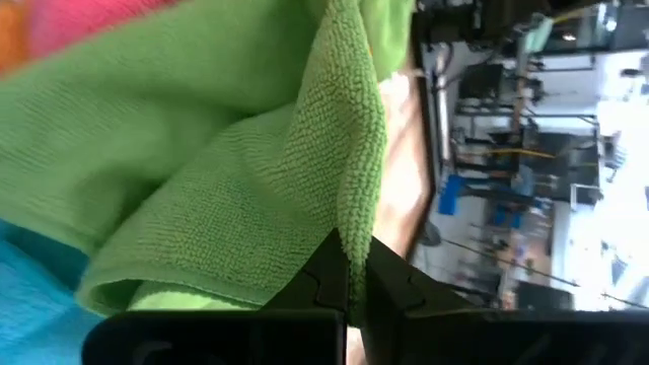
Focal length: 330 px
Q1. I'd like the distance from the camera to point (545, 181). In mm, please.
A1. 4313 millimetres, roughly.

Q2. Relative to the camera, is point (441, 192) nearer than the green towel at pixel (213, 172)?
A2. no

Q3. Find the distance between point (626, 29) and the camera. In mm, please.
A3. 3759 millimetres.

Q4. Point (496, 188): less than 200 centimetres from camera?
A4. no

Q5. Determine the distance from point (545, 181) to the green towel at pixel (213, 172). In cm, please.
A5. It's about 514.7 centimetres.

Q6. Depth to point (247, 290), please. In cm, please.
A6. It's roughly 11.1 centimetres from the lens.

